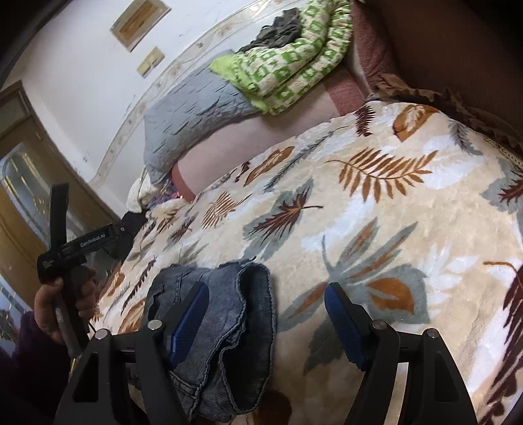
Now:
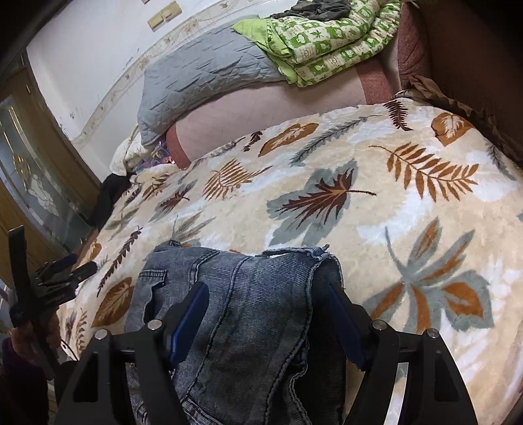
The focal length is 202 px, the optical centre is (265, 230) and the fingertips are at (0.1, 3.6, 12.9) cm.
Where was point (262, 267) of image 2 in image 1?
[213, 275]
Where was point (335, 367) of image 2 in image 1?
[264, 346]
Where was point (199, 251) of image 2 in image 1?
[184, 269]
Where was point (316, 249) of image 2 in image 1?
[244, 260]
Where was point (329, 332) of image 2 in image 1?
[260, 321]
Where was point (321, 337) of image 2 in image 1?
[254, 324]
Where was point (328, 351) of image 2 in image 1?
[258, 335]
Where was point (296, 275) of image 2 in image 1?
[233, 279]
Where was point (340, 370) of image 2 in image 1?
[267, 349]
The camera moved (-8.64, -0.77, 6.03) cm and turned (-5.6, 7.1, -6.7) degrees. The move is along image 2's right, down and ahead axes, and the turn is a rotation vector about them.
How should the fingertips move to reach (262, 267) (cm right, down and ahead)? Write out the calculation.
Match in image 1: (213, 275)
Lens distortion: small
With the camera's turn undone = (213, 275) rotated by (5.6, -7.1, 6.7) degrees = (182, 248)
Disparity in x = 182 − 262 = -80 px
Pixels from centre = 182 − 265 = -83 px
Depth = (focal length × move right − pixels from centre × move ahead) ÷ disparity = (202 × (-8.64) − (-83) × 6.03) ÷ (-80) = (-1745.28 − (-500.49)) ÷ (-80) = -1244.79 ÷ (-80) = 15.6 cm
Right of the camera = (x − centre x) × depth ÷ focal length = (262 − 265) × 15.6 ÷ 202 = -0.2 cm
Down from the camera = (y − centre y) × depth ÷ focal length = (267 − 230) × 15.6 ÷ 202 = 2.9 cm
From the fingertips = (right, down, depth) − fingertips = (-0.2, 2.9, 15.6) − (0.1, 3.6, 12.9) = (-0.3, -0.7, 2.7) cm
Between the fingers? no
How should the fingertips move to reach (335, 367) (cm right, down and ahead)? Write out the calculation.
Match in image 1: (264, 346)
Lens distortion: too large to triangulate
Depth by eye ≈ 11.5 cm
Right of the camera ≈ 5.1 cm
Down from the camera ≈ 10.0 cm
From the fingertips = (right, down, depth) − fingertips = (5.1, 10.0, 11.5) − (0.1, 3.6, 12.9) = (5.0, 6.4, -1.4) cm
Between the fingers? no
